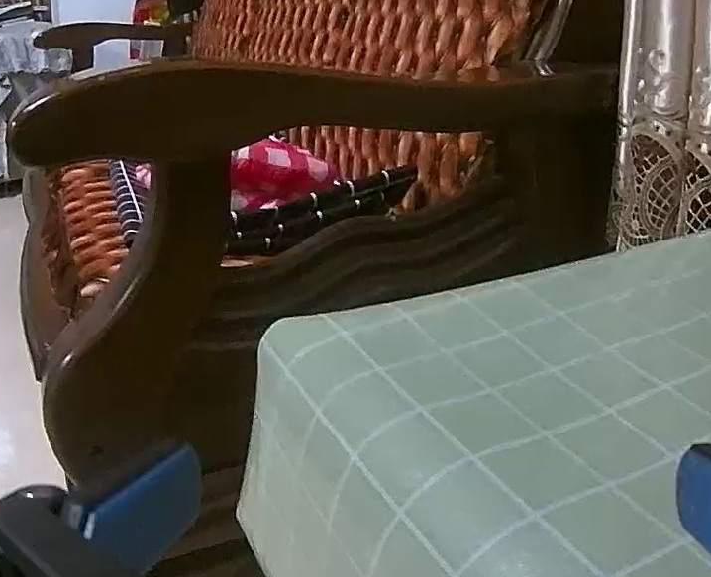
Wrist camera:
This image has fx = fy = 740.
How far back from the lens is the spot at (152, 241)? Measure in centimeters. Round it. 59 cm.
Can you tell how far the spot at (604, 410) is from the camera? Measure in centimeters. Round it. 28 cm.
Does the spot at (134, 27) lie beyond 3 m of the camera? No.
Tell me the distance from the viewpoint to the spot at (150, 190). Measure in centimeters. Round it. 60 cm.
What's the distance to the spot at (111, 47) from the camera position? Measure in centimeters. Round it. 207 cm.
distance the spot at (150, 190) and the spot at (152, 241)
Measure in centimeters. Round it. 4 cm.
